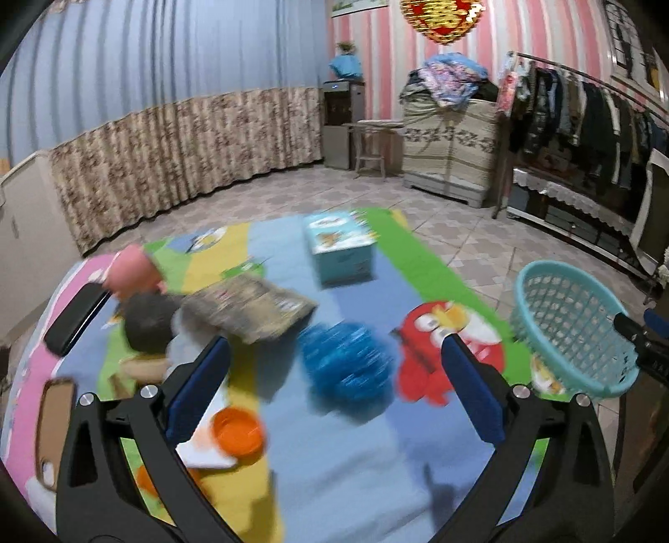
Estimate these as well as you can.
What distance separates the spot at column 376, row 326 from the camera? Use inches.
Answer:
Depth: 10 in.
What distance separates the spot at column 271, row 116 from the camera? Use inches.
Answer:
Depth: 91 in.
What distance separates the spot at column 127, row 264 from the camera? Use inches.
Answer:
Depth: 10 in.
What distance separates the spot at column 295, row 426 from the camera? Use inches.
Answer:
Depth: 7 in.
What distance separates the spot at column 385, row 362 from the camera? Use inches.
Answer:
Depth: 7 in.
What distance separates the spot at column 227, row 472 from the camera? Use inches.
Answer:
Depth: 5 in.
